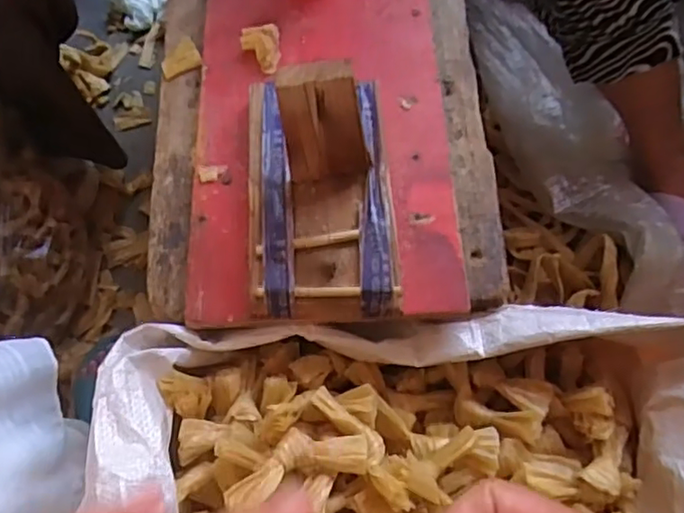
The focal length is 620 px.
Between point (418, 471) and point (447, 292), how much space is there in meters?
0.10

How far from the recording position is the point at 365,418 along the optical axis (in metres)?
0.36

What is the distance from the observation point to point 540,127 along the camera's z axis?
0.81 m

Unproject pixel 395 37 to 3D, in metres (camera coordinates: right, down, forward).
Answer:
(0.038, -0.158, 0.450)

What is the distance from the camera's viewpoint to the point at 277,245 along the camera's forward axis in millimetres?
357

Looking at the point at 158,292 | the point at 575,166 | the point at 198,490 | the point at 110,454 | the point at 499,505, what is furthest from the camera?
the point at 575,166

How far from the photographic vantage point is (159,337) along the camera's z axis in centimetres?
36.9

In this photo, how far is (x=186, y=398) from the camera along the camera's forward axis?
0.36 metres

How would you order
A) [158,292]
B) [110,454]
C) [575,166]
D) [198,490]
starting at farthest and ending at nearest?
[575,166] → [158,292] → [198,490] → [110,454]

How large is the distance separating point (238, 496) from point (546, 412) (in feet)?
0.63

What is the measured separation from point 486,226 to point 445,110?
92 millimetres

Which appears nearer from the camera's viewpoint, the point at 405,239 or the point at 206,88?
the point at 405,239

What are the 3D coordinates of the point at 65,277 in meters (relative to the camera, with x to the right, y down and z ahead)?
(-0.346, 0.026, 0.757)

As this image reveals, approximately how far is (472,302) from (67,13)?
56.0 centimetres

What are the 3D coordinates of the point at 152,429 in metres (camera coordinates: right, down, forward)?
(-0.099, 0.091, 0.319)

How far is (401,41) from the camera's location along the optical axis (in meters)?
0.45

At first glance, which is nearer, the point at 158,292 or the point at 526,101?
the point at 158,292

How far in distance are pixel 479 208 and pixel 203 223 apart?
6.95 inches

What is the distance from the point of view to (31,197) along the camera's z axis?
0.73m

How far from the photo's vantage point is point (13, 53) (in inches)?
24.56

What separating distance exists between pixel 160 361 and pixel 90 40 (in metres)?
0.79

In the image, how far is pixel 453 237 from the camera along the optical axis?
0.38 metres

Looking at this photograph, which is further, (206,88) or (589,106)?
(589,106)
